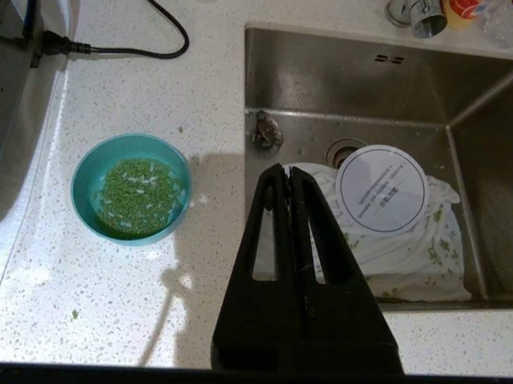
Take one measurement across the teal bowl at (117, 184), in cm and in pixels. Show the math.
Actual size ≈ 11.6 cm
Opposite edges: (75, 170), (187, 207)
Size in the image = √((187 - 75)² + (207 - 170)²) = 118 px
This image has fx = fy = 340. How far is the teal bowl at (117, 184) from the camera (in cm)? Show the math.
Distance from the camera = focal length · actual size / size in the image = 340 · 11.6 / 118 = 33.4 cm
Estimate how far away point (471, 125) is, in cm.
68.9
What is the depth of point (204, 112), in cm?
43.2
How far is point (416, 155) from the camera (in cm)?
71.7
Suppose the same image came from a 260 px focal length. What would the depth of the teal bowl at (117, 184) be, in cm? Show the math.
Distance from the camera = focal length · actual size / size in the image = 260 · 11.6 / 118 = 25.6 cm
